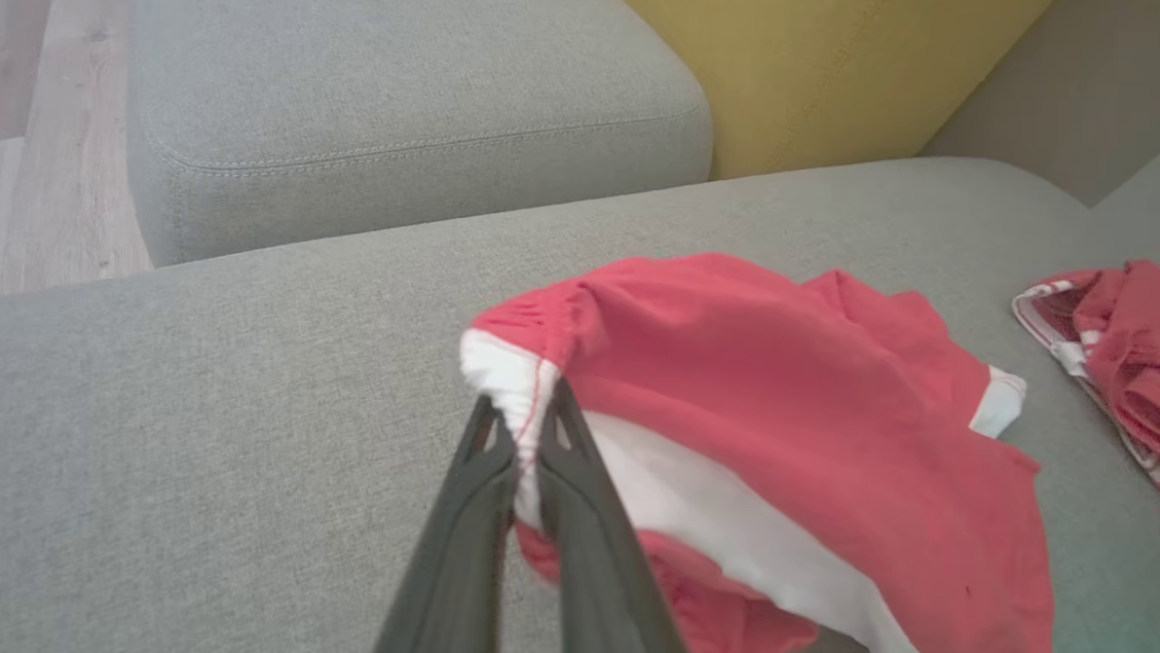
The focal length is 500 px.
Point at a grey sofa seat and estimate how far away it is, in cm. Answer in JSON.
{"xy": [376, 89], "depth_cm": 41.0}
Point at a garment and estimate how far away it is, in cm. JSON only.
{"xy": [783, 398], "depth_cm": 13.3}
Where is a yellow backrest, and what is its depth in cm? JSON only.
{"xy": [837, 43], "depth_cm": 46.9}
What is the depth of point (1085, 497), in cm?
25.0
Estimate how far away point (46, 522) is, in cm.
18.1
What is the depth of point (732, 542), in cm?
12.3
